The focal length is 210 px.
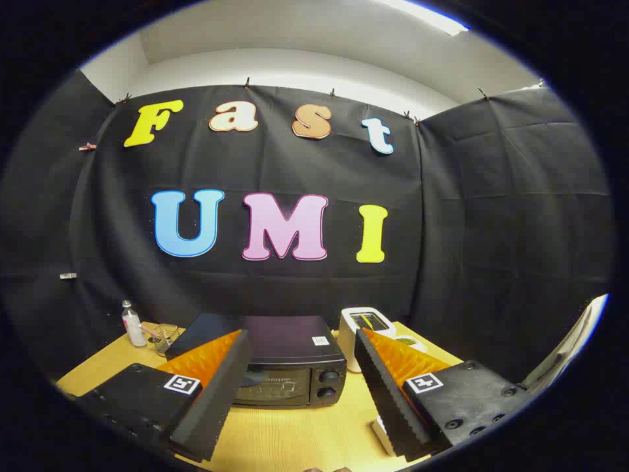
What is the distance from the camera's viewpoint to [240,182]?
2.719 ft

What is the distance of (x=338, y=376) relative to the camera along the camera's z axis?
0.285 metres

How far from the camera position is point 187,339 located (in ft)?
1.007

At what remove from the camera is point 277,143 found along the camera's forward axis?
87.8 centimetres

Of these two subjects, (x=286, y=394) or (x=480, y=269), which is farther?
(x=480, y=269)

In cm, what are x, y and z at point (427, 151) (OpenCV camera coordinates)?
(69.5, -59.4, 108.8)

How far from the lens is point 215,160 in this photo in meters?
0.794

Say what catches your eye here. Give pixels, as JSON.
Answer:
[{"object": "worktop", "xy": [295, 436]}]

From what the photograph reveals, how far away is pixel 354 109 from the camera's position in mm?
1031

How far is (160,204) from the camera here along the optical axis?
2.350ft

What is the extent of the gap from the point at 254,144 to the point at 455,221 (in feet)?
3.526

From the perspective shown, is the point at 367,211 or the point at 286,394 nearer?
the point at 286,394

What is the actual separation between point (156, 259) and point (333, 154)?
0.957 meters

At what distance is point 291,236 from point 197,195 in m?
0.444

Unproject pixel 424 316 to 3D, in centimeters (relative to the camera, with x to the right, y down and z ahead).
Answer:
(62.0, 50.2, 100.7)

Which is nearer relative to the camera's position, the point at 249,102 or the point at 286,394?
the point at 286,394

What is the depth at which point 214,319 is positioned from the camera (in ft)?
1.392

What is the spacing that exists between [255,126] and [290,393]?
1.091 meters
